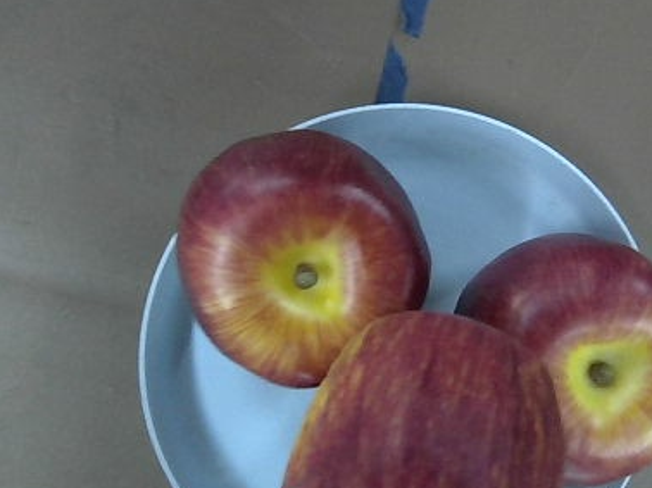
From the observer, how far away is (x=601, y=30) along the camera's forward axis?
287mm

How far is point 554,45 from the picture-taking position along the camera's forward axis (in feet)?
0.942

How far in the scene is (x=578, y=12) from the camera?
0.286 metres

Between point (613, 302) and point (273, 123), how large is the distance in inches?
5.26

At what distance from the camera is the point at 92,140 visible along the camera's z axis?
0.953 feet

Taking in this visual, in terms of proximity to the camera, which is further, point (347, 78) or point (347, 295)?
point (347, 78)

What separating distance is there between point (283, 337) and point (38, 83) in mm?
137

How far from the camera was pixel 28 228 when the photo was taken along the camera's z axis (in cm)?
29.4

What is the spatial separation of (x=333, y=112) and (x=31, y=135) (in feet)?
0.358

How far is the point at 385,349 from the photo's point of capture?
0.194 meters

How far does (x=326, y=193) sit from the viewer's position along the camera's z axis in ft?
0.730

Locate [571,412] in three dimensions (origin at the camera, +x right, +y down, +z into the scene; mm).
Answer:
(72, 49, 231)

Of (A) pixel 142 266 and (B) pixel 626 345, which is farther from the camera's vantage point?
(A) pixel 142 266

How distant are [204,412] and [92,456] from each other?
0.157 ft

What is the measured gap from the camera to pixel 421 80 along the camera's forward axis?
11.34 inches

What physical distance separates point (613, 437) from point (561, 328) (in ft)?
0.116

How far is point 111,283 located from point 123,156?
4.7cm

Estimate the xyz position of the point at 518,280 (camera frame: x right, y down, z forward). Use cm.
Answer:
(5.8, 1.1, 23.8)

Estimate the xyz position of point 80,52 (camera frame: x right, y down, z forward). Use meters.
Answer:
(-0.086, -0.067, 0.287)

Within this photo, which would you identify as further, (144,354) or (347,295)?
(144,354)

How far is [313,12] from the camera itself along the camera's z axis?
286mm
